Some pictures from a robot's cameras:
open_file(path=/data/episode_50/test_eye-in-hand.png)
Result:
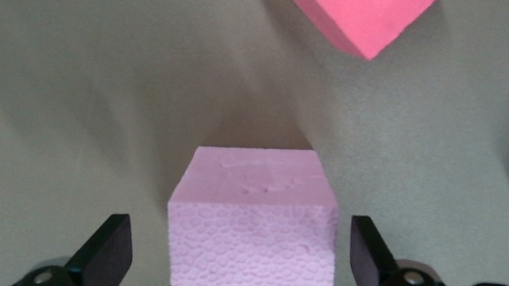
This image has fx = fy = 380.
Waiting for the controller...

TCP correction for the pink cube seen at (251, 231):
right: 0.6 centimeters / up: 1.7 centimeters
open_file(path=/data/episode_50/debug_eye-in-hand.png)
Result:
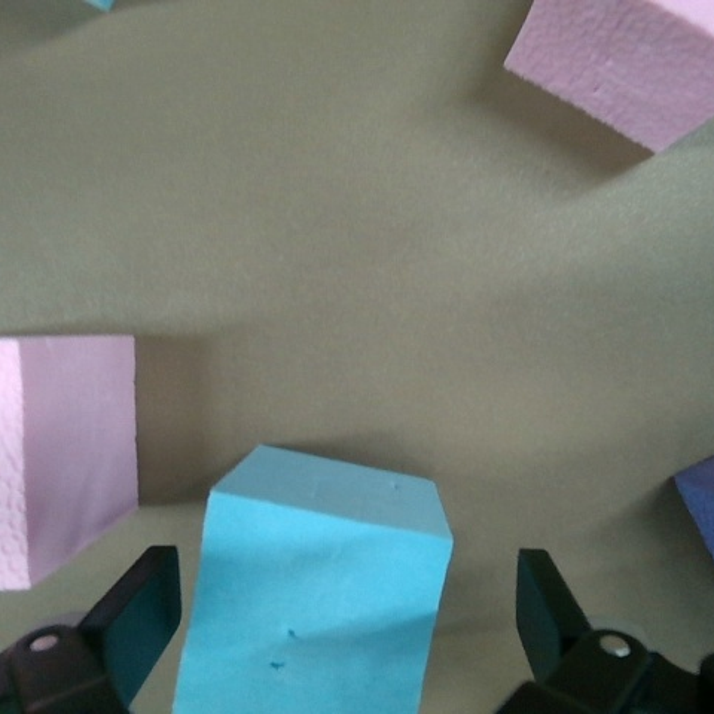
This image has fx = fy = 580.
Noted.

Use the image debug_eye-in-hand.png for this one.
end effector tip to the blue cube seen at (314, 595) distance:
3.0 centimeters
